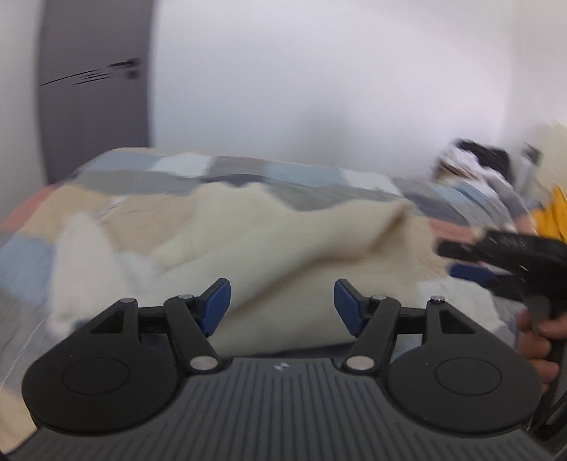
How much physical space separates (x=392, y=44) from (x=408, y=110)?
1.189 ft

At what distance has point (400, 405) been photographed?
43mm

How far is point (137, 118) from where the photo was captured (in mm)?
1150

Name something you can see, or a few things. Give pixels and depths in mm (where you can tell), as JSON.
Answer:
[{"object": "cream knitted sweater", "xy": [283, 241]}, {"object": "patchwork quilt", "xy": [149, 177], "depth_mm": 709}]

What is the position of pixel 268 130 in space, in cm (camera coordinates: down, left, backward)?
(-45.5, 7.9, -124.6)

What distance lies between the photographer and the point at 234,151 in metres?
1.288

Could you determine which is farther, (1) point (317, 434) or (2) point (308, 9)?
(2) point (308, 9)

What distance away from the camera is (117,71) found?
1.002 metres

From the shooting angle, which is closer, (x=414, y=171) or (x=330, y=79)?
(x=330, y=79)

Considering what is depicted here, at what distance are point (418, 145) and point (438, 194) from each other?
603 millimetres

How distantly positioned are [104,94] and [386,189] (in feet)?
4.707

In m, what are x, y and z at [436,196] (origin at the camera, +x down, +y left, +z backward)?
(-0.096, -0.538, -0.831)

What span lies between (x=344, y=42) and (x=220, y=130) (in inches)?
29.53

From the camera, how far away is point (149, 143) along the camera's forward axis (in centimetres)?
122.8

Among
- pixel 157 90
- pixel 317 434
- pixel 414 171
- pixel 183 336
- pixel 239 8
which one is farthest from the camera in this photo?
pixel 414 171

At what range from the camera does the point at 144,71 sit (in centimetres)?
102.7

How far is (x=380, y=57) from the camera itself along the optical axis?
105.9 centimetres

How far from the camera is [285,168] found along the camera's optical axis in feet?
2.817
